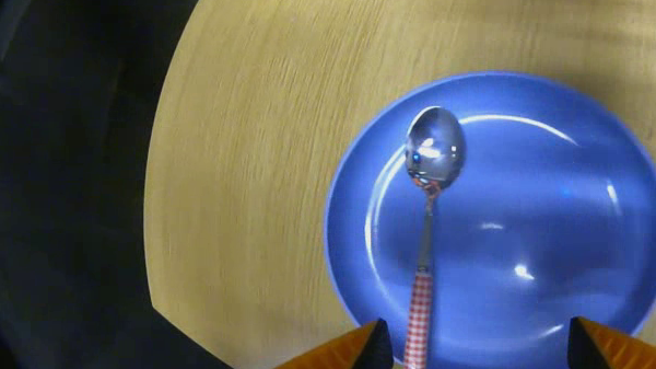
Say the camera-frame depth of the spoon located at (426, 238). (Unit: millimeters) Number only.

211

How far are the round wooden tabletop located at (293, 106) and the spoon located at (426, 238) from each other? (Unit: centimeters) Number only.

16.6

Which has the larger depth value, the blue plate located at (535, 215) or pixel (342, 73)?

pixel (342, 73)

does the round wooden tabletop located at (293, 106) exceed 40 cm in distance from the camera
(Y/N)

N

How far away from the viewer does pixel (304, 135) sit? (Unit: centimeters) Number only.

28.7

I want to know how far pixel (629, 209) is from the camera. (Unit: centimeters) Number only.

13.9

